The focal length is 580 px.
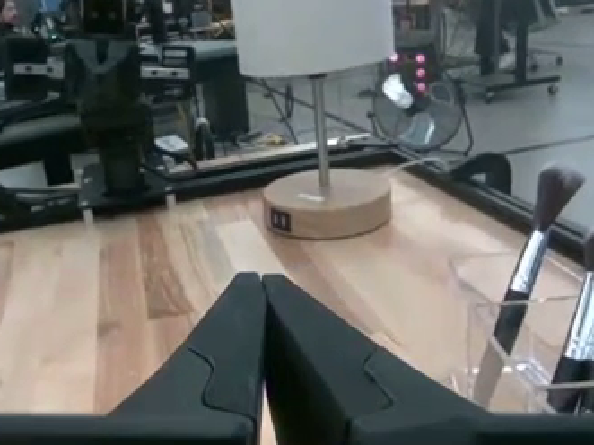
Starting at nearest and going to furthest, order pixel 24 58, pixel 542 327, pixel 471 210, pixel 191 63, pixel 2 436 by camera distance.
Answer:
pixel 2 436 < pixel 542 327 < pixel 24 58 < pixel 191 63 < pixel 471 210

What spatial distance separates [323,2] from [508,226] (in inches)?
11.06

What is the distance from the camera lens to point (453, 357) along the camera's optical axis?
0.416 metres

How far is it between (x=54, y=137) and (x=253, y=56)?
57.9cm

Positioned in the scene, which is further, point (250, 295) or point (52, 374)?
point (52, 374)

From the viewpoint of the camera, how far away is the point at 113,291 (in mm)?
531

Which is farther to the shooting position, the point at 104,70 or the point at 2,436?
the point at 104,70

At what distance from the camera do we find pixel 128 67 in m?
0.549

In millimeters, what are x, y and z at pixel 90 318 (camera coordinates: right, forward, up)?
(-178, 488, -83)

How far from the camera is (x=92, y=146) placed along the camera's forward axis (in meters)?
0.709

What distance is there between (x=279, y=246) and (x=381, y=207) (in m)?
0.114

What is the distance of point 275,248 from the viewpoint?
594 millimetres

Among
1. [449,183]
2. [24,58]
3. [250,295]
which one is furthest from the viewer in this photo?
[449,183]

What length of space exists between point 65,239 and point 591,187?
115.22 inches

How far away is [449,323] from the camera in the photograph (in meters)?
0.455

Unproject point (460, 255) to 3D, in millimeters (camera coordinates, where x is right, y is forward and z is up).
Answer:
(144, 556, -29)

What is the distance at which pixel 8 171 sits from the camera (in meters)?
0.959

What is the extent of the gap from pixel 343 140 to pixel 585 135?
338.3 cm

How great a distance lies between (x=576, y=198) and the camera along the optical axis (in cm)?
293.1

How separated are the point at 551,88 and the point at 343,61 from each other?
489.9 cm

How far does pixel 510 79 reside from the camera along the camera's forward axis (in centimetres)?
504.5

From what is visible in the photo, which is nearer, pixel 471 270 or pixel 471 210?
pixel 471 270

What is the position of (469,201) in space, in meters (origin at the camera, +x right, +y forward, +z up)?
(0.182, 0.665, 0.023)
